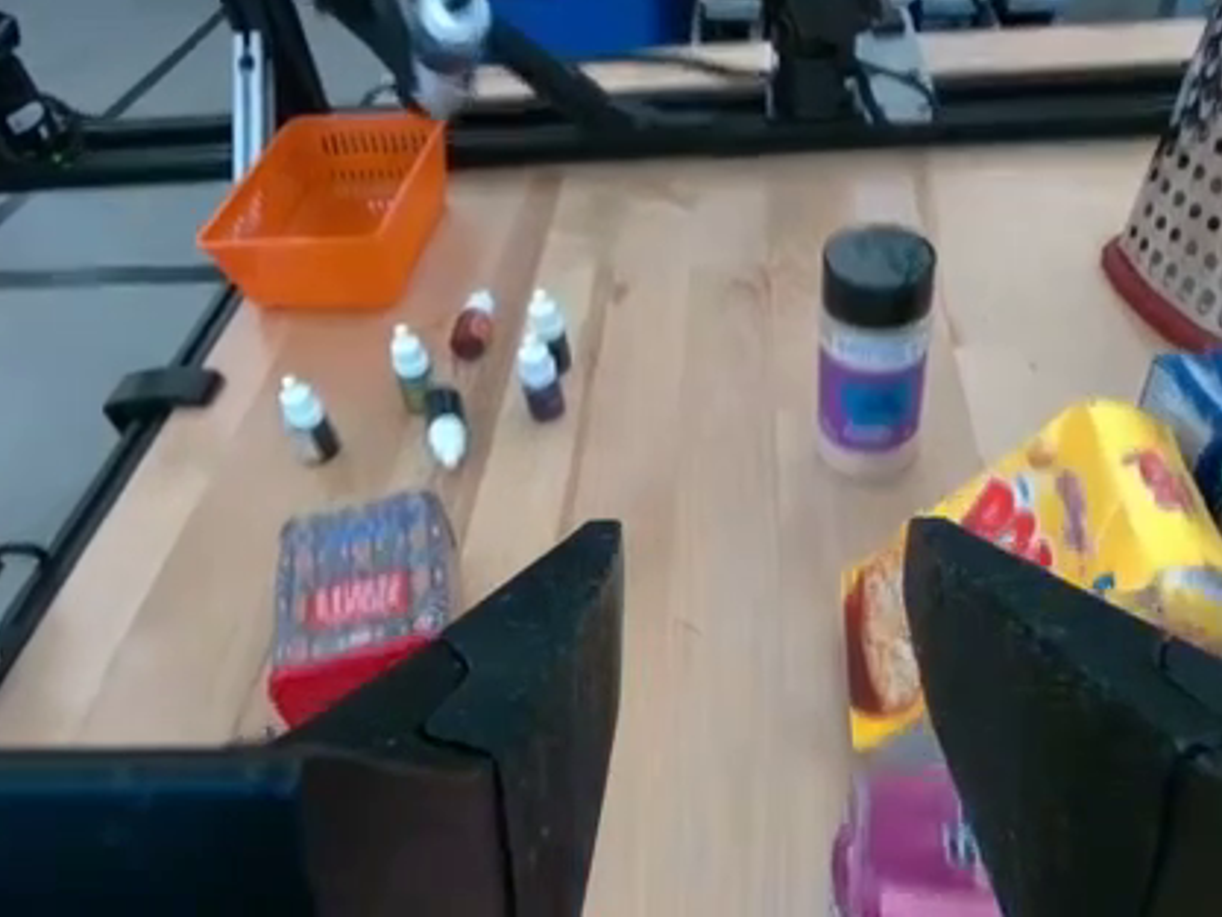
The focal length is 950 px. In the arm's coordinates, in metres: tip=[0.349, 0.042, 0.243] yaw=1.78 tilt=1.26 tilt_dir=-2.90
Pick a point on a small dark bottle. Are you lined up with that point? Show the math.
Small dark bottle: at (537, 376)
Where the gripper would land, going straight down: below the image
Error right in the image ≈ -0.096 m
Error up in the image ≈ 0.296 m
Image right, in the arm's axes = (cos(yaw), sin(yaw)) = (cos(1.78), sin(1.78)) = (-0.208, 0.978)
Image up, in the arm's axes = (-sin(yaw), cos(yaw)) = (-0.978, -0.208)
Move = error right × image right + error up × image up = -0.096 × (-0.208, 0.978) + 0.296 × (-0.978, -0.208) = (-0.270, -0.155) m
Goal = tip + move = (0.349, 0.042) + (-0.270, -0.155) = (0.079, -0.113) m
Distance to move = √((-0.270)² + (-0.155)²) = 0.311 m
Lined up (within 0.02 m)? 0.311 ≥ 0.02, so no
